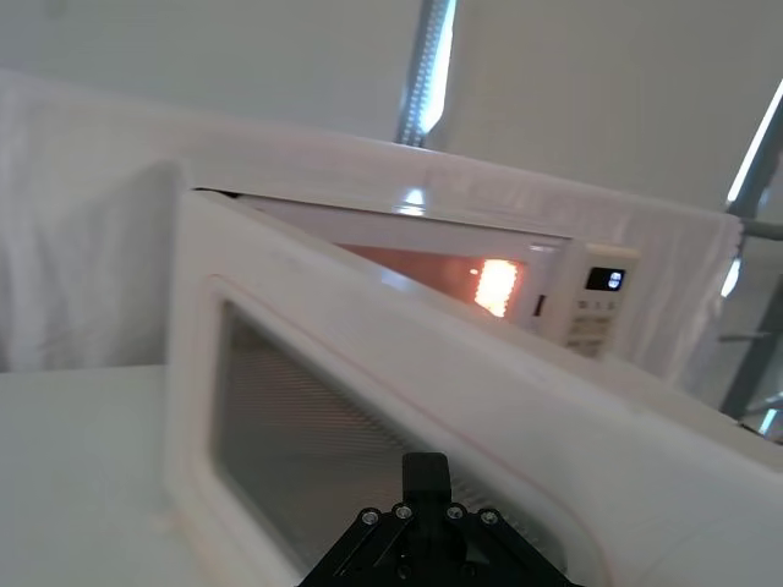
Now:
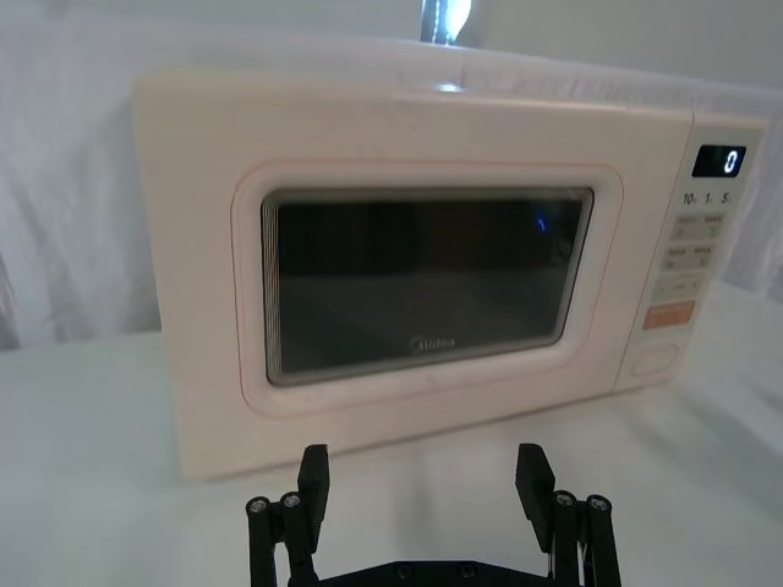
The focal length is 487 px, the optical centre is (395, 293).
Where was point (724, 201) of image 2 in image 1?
[610, 308]
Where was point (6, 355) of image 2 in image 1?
[5, 377]
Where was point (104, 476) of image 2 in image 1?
[99, 488]
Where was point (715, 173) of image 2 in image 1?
[602, 287]
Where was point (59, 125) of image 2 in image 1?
[84, 185]
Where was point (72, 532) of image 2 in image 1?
[74, 530]
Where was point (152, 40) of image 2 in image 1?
[174, 126]
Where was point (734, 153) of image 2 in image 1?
[616, 274]
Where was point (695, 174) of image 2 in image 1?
[587, 287]
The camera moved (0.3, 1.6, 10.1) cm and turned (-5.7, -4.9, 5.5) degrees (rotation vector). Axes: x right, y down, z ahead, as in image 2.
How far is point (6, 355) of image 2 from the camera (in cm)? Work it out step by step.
In image 1: (5, 377)
Lens distortion: small
Corrected for the turn = (5, 377) rotated by (5.7, 4.9, -5.5) degrees = (81, 357)
Disparity in x = 81 - 6 = 75 px
Pixels from centre = 81 - 395 = -314 px
Depth = (focal length * move right - pixels from centre * move ahead) / disparity = (487 * 0.3 - (-314) * 10.1) / 75 = (146.1 - (-3171.4)) / 75 = 3317.5 / 75 = 44.2 cm
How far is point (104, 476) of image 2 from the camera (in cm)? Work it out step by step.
In image 1: (99, 488)
Lens distortion: small
Corrected for the turn = (99, 488) rotated by (5.7, 4.9, -5.5) degrees = (178, 450)
Disparity in x = 178 - 104 = 74 px
Pixels from centre = 178 - 395 = -217 px
Depth = (focal length * move right - pixels from centre * move ahead) / disparity = (487 * 0.3 - (-217) * 10.1) / 74 = (146.1 - (-2191.7)) / 74 = 2337.8 / 74 = 31.6 cm
